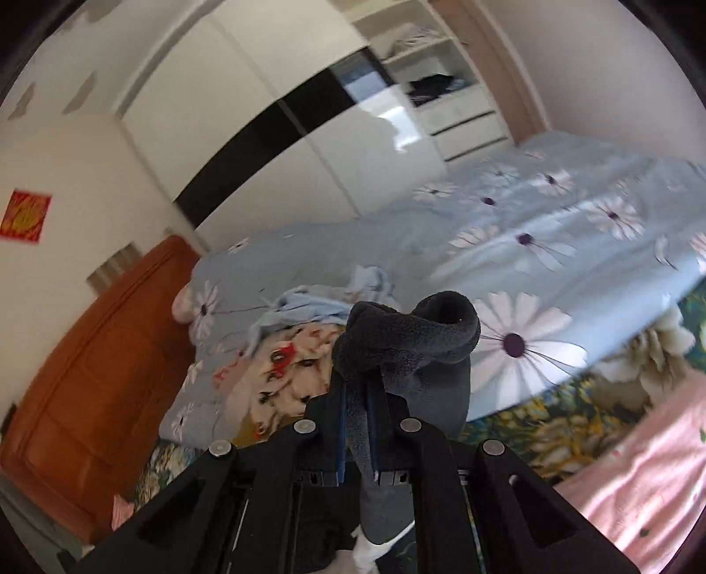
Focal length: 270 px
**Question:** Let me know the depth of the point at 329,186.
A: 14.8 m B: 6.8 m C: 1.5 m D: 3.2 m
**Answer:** C: 1.5 m

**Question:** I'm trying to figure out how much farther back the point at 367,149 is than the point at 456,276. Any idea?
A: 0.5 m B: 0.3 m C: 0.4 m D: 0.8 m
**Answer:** D: 0.8 m

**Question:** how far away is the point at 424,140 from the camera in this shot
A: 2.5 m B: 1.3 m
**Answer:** B: 1.3 m

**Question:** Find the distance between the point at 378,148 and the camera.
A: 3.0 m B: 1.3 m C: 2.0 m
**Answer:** B: 1.3 m

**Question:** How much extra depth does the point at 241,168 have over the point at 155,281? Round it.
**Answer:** 0.2 m

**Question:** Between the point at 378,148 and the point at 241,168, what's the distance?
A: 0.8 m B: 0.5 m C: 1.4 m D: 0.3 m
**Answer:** A: 0.8 m

